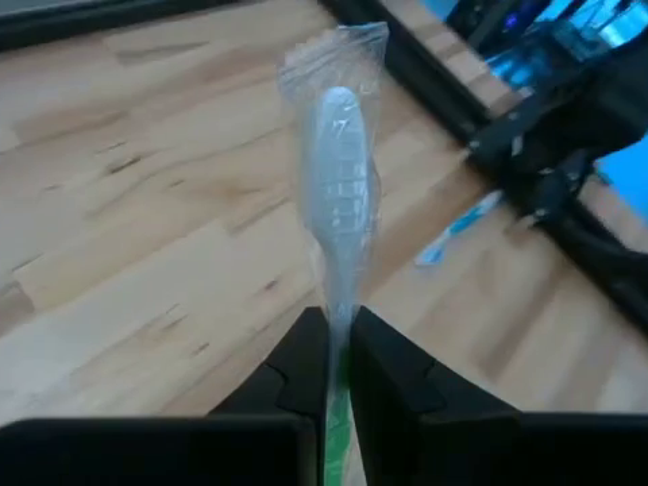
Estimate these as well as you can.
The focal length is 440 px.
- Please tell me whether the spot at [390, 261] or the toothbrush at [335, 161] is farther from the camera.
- the spot at [390, 261]
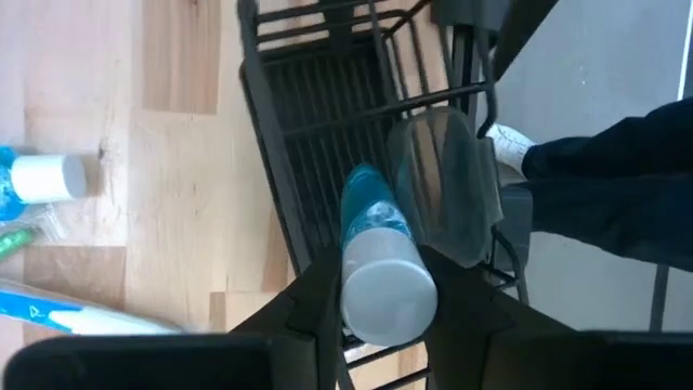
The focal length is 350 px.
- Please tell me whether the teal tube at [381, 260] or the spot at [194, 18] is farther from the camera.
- the spot at [194, 18]
